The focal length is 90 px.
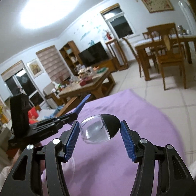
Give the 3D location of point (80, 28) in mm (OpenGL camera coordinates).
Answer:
(-733, 2887, -3047)

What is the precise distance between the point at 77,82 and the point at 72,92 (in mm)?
408

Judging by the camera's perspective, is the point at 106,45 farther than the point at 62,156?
Yes

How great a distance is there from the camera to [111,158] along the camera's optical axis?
17.0 cm

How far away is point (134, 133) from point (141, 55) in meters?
1.798

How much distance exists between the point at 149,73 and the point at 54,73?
3.549 meters

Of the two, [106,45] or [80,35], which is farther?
[80,35]

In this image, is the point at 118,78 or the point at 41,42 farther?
the point at 41,42

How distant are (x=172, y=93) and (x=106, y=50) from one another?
2736 mm

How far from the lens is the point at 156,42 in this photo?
3.032 ft

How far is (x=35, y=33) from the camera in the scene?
7.006 ft

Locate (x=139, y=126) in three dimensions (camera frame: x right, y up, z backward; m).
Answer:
(0.100, -0.068, -0.204)

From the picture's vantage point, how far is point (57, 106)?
2922 millimetres

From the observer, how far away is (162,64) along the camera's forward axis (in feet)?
3.493

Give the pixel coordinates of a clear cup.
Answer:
(98,129)

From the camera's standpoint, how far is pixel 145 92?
1.442 m

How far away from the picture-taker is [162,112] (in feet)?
0.646

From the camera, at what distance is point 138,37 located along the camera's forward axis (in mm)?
2441
